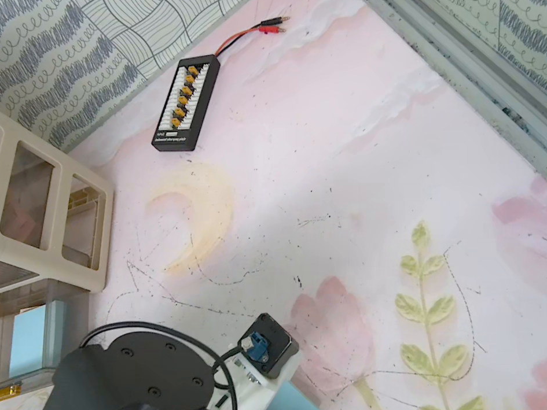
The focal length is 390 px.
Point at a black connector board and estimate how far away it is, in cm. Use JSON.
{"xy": [197, 70], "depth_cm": 58.0}
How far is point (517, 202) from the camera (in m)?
0.36
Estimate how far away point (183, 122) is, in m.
0.55
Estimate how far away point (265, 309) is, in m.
0.42
